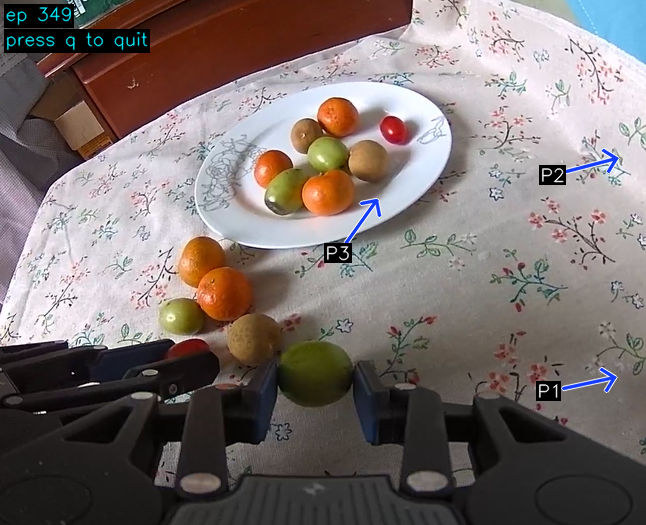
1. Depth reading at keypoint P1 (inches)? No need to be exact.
6 inches
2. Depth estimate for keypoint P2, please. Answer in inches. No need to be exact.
8 inches
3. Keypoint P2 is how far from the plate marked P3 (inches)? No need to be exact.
7 inches
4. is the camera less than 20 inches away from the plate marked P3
Yes
